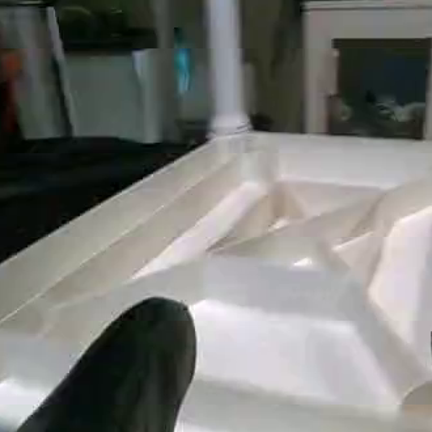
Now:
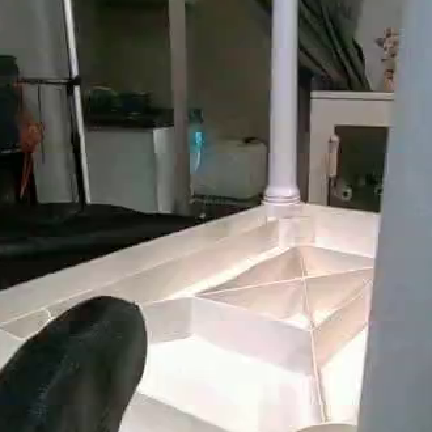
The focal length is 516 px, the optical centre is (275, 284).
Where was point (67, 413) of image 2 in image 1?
on the gripper
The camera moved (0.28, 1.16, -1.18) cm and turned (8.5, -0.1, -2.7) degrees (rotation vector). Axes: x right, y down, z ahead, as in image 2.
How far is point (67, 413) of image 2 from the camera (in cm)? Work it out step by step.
Same point in image 1: it moves with the camera, so can't triangulate
Estimated depth ≈ 7.0 cm
